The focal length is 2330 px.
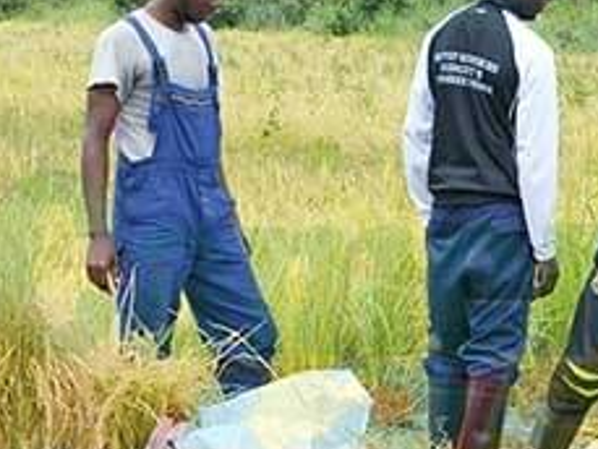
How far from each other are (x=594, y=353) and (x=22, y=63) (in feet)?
54.0

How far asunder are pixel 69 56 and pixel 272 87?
4457mm

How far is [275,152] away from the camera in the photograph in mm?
14544

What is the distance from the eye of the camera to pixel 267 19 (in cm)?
3871

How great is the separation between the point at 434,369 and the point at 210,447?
95 centimetres

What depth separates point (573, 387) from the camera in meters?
5.90

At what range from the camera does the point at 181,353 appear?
6.74m

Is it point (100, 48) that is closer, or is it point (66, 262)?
point (100, 48)

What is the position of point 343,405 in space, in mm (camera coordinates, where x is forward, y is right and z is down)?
(5716, 109, 446)

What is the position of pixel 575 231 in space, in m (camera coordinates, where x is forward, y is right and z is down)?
(9.49, 1.13, 0.03)

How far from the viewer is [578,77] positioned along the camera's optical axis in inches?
919

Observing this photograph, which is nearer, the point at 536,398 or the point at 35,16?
the point at 536,398

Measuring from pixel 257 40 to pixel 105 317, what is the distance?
2490 cm

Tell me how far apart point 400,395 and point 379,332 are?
0.53 metres

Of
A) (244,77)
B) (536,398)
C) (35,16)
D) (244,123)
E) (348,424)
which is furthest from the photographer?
(35,16)

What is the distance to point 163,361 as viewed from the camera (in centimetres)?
614

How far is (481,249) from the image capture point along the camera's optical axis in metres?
6.09

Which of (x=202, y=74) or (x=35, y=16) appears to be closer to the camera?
(x=202, y=74)

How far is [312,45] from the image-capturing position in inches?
1173

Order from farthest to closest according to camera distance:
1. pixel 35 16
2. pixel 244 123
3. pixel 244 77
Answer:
pixel 35 16
pixel 244 77
pixel 244 123

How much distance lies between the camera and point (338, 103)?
18.3 meters

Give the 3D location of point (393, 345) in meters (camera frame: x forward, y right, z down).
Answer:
(8.20, 0.33, 0.43)

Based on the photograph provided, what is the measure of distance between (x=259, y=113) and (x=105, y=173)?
11.2m
